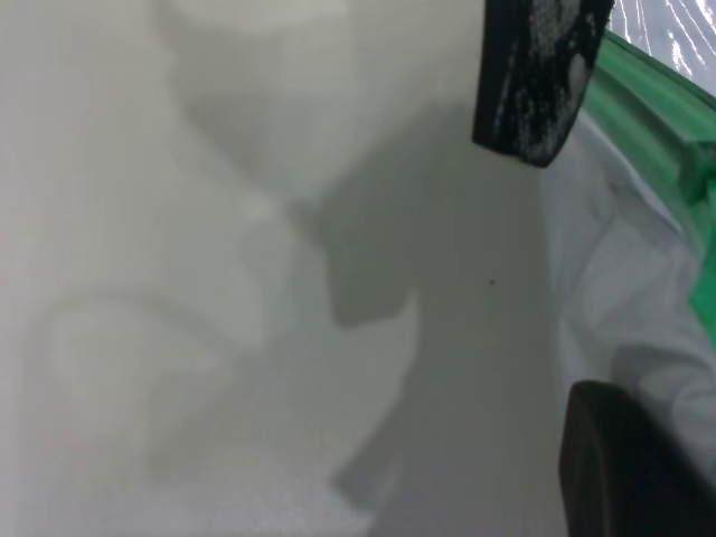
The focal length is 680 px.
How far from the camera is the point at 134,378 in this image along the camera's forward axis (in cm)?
19.2

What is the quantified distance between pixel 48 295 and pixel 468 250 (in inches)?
5.05

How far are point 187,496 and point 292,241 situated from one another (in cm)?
8.1

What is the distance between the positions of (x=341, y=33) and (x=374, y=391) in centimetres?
13.3

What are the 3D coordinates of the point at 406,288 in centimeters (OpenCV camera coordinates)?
(1.3, 0.4, 21.7)

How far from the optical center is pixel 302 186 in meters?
0.225

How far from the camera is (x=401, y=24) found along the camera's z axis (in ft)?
0.850

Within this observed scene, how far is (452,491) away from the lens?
19.5cm

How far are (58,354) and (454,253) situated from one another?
0.402ft

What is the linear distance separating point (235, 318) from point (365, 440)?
5.2cm

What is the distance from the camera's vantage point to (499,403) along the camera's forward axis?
208 mm

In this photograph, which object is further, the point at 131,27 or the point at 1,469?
the point at 131,27

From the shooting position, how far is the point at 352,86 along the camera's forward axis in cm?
24.4

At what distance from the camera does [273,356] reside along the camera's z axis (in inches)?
7.91

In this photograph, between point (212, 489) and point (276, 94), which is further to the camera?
point (276, 94)

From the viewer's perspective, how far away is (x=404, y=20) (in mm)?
260

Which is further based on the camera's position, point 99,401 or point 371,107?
point 371,107

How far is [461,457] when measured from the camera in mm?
199

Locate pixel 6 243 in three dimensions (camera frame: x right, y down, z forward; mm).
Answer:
(-103, -10, 199)

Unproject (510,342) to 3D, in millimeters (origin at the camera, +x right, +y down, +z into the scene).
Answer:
(46, 21, 217)

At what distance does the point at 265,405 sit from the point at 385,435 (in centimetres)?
3.5
